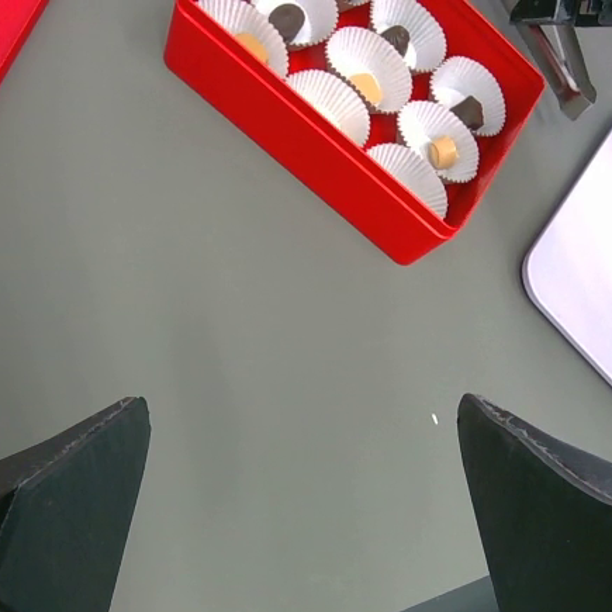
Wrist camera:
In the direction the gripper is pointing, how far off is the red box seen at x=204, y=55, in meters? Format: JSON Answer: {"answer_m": 0.302}
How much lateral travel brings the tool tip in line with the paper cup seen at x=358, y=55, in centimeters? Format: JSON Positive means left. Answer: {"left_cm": -4.4}
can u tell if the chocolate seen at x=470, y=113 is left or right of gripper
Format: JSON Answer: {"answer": "right"}
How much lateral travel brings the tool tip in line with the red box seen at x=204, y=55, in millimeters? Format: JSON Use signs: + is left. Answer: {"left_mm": 67}
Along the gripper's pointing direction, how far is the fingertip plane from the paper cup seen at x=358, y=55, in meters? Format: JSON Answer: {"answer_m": 0.383}
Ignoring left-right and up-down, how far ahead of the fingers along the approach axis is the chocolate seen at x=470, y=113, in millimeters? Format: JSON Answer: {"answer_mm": 373}
